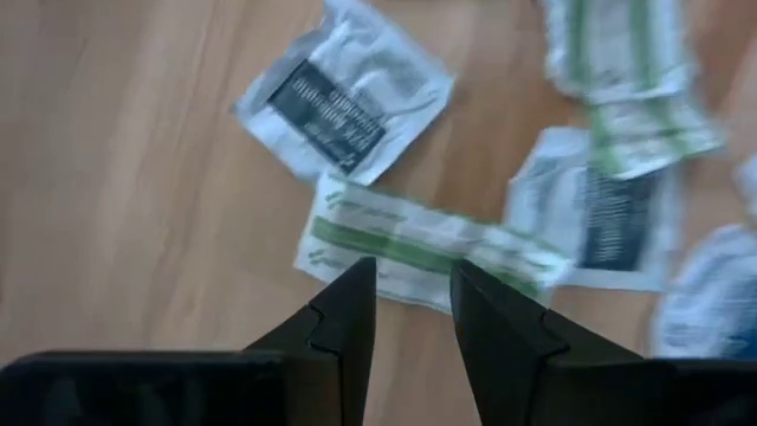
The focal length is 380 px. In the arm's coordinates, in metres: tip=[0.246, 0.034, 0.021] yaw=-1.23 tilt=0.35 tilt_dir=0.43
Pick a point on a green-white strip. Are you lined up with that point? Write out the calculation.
Green-white strip: at (427, 241)
Spot straight below the gripper: (413, 273)
Gap right in the picture ≈ 0.005 m
Gap up in the picture ≈ 0.011 m
Picture right, in the arm's axes = (cos(yaw), sin(yaw)) = (cos(-1.23), sin(-1.23)) = (0.334, -0.942)
Picture up, in the arm's axes = (-sin(yaw), cos(yaw)) = (0.942, 0.334)
Move = gap right × picture right + gap up × picture up = 0.005 × (0.334, -0.942) + 0.011 × (0.942, 0.334) = (0.012, -0.001) m
Target = tip + move = (0.246, 0.034) + (0.012, -0.001) = (0.258, 0.033) m
Length of the move = √(0.012² + (-0.001)²) = 0.012 m
Lined up (within 0.02 m)? 0.012 < 0.02, so yes
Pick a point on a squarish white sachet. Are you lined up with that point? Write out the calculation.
Squarish white sachet: at (343, 90)
Spot straight below the gripper: (413, 273)
Gap right in the picture ≈ -0.022 m
Gap up in the picture ≈ 0.060 m
Picture right, in the arm's axes = (cos(yaw), sin(yaw)) = (cos(-1.23), sin(-1.23)) = (0.334, -0.942)
Picture up, in the arm's axes = (-sin(yaw), cos(yaw)) = (0.942, 0.334)
Move = gap right × picture right + gap up × picture up = -0.022 × (0.334, -0.942) + 0.060 × (0.942, 0.334) = (0.049, 0.041) m
Target = tip + move = (0.246, 0.034) + (0.049, 0.041) = (0.295, 0.075) m
Length of the move = √(0.049² + 0.041²) = 0.064 m
Lined up (within 0.02 m)? 0.064 ≥ 0.02, so no
